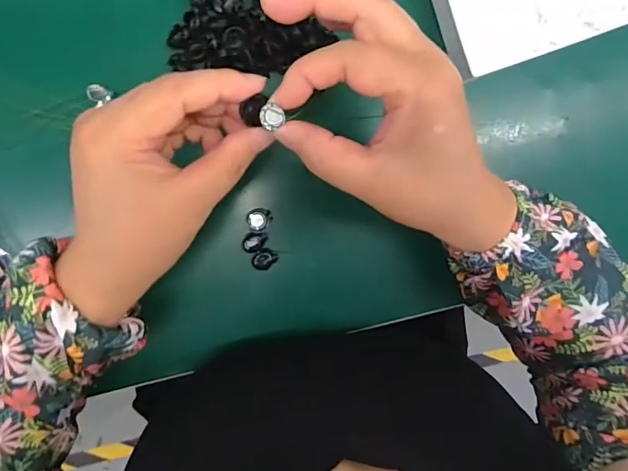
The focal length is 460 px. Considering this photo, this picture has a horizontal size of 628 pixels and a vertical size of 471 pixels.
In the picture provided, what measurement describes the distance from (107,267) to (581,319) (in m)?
0.26

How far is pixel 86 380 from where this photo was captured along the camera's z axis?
0.26 metres

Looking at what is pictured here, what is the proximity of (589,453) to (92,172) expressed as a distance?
0.954ft

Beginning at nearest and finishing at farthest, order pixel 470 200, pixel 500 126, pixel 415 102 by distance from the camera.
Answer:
pixel 415 102
pixel 470 200
pixel 500 126

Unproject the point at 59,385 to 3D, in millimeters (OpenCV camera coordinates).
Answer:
(-139, 82, 247)

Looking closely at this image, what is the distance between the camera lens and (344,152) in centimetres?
20.5

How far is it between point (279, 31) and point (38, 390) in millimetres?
253

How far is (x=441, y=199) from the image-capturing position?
20.8 cm

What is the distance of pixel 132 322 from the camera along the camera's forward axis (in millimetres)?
249

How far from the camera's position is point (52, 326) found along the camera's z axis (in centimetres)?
21.3

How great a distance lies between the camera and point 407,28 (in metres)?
0.20

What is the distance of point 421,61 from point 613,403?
22.1cm

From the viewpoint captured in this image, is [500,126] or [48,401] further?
[500,126]

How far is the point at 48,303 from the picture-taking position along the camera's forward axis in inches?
8.32

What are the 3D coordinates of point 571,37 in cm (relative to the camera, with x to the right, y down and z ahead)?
(17.7, -13.7, 32.3)

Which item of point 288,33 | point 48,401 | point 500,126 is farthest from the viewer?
point 500,126

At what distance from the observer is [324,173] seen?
209 millimetres

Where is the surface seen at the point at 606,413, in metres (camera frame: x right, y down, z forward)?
(0.162, 0.099, 0.261)

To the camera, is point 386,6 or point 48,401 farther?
point 48,401

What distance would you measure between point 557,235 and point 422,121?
4.31 inches

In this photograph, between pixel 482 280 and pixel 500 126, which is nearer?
pixel 482 280

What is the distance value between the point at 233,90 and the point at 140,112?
0.04 metres

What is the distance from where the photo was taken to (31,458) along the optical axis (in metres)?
0.25
